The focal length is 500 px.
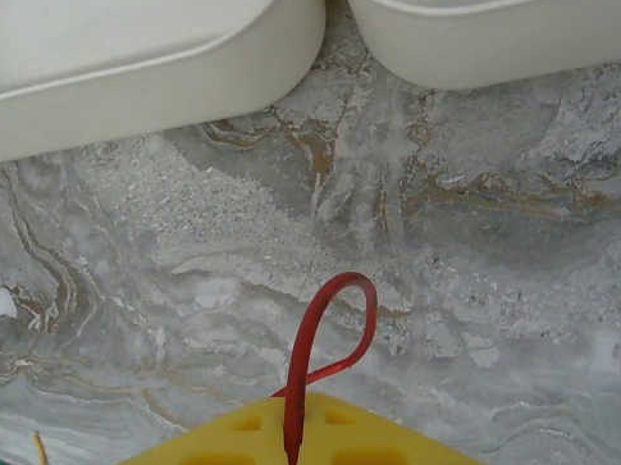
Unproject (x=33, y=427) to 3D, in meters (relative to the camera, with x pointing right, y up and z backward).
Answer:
(-0.145, -0.102, -0.254)

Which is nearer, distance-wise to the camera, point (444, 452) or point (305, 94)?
point (444, 452)

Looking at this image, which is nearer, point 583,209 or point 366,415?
point 366,415

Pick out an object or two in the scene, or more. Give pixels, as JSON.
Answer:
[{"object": "red cable", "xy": [338, 309]}]

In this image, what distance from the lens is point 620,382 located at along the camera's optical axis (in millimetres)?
200

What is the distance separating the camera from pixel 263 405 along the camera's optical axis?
0.282ft

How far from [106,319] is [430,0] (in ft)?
0.760

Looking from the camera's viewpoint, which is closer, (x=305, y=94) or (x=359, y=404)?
(x=359, y=404)

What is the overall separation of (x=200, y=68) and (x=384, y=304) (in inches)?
5.05

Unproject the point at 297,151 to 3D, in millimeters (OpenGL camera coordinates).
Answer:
(-7, 41, -252)

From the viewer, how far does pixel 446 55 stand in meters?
0.198

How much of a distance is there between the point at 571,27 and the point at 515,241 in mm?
86

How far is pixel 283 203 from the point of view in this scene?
248 mm

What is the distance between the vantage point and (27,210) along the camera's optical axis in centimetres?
28.5

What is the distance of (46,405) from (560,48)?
11.47 inches

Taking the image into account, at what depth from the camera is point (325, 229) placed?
24.0cm

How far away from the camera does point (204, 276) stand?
250mm

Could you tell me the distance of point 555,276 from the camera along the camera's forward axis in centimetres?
21.3
